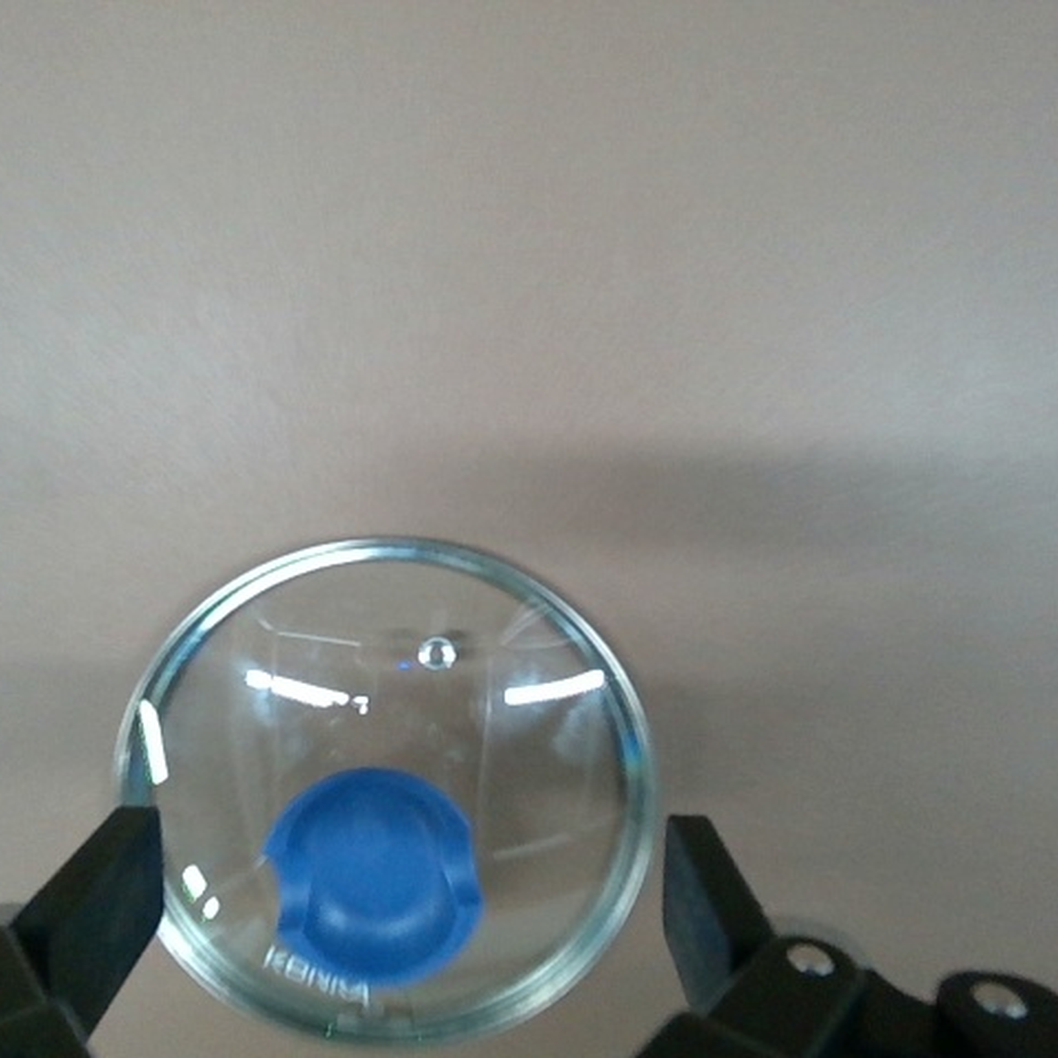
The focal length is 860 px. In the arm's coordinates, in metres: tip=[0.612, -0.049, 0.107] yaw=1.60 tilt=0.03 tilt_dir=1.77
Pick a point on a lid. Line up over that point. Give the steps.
Lid: pixel (384, 739)
Where the gripper would land: (426, 705)
Offset right in the picture ~ -0.014 m
Offset up in the picture ~ -0.012 m
Picture right, in the arm's axes = (cos(yaw), sin(yaw)) = (cos(1.60), sin(1.60)) = (-0.029, 1.000)
Picture up, in the arm's axes = (-sin(yaw), cos(yaw)) = (-1.000, -0.029)
Move = offset right * picture right + offset up * picture up = -0.014 * (-0.029, 1.000) + (-0.012) * (-1.000, -0.029) = (0.012, -0.014) m
Goal = tip + move = (0.612, -0.049) + (0.012, -0.014) = (0.624, -0.063) m
Distance to move = sqrt(0.012**2 + (-0.014)**2) = 0.018 m
Lined up before moving (within 0.02 m)? 0.018 < 0.02, so yes
